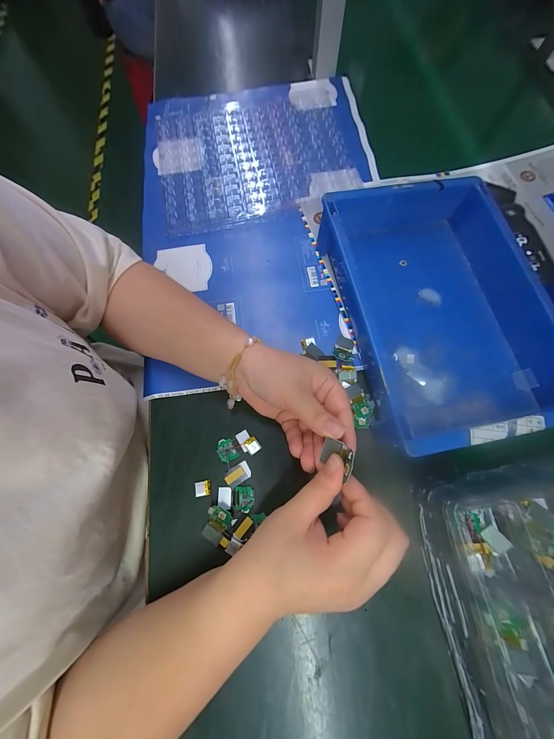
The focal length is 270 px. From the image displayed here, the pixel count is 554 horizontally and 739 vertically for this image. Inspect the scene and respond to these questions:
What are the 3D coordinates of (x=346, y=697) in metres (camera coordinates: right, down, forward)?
(0.061, 0.288, 0.233)

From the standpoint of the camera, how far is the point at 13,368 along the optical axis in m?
0.169

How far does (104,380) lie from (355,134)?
0.540m

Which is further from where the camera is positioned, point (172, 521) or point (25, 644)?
point (172, 521)

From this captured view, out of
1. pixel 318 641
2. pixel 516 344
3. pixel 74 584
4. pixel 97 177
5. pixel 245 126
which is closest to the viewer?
pixel 74 584

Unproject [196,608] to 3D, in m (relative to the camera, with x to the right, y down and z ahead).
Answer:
(-0.061, 0.181, 0.201)

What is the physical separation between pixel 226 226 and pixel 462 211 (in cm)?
32.2

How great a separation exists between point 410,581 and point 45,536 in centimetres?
31.1

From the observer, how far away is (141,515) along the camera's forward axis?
314 millimetres

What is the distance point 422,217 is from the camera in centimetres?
36.6

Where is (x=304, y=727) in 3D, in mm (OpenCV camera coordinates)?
(24, 309, 229)

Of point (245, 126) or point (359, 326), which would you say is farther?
point (245, 126)

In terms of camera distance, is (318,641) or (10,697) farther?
(318,641)

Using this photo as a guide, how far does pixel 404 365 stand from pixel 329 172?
1.076 ft

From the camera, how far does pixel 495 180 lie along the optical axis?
1.425 ft

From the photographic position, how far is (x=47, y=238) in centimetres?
21.7

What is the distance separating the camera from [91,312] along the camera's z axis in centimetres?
26.9

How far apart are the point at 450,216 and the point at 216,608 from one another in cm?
50.9

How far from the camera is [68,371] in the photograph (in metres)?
0.204

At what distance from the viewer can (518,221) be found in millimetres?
416

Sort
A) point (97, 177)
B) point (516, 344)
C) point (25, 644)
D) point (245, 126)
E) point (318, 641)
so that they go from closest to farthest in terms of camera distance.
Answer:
point (25, 644) < point (318, 641) < point (516, 344) < point (245, 126) < point (97, 177)

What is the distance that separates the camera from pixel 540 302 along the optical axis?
0.949ft

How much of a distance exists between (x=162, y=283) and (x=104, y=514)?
23.2 cm
